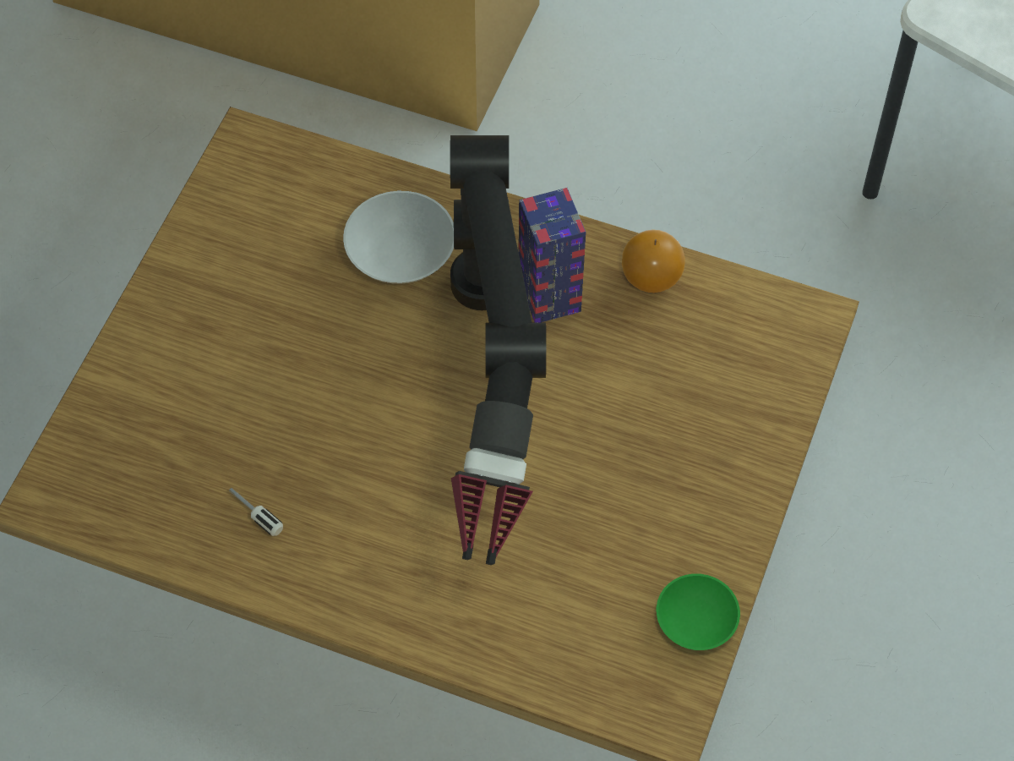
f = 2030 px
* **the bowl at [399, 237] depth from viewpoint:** 2.77 m.
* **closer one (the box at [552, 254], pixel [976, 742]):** The box at [552, 254].
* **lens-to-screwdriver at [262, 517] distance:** 2.53 m.
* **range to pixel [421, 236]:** 2.77 m.
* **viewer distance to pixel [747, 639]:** 3.14 m.
